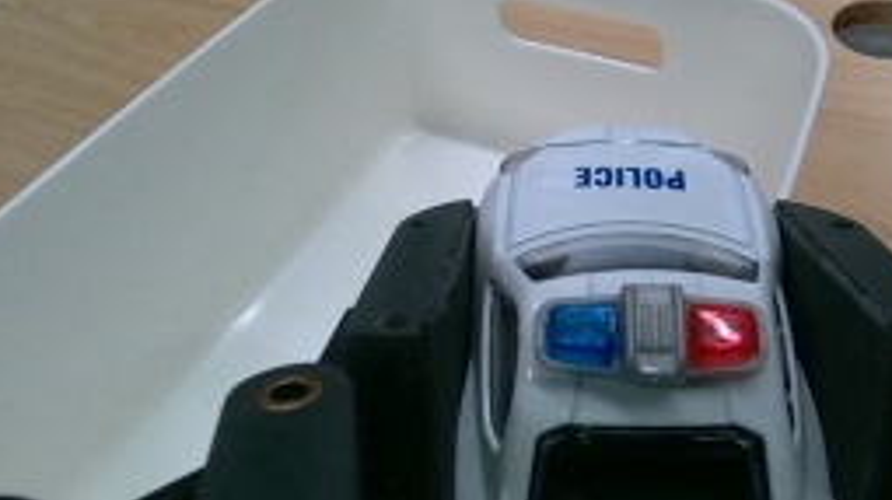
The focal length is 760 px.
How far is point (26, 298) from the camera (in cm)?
22.8
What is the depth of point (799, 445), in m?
0.08
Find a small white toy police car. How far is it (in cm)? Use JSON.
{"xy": [645, 498], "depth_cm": 7.5}
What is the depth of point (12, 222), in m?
0.22
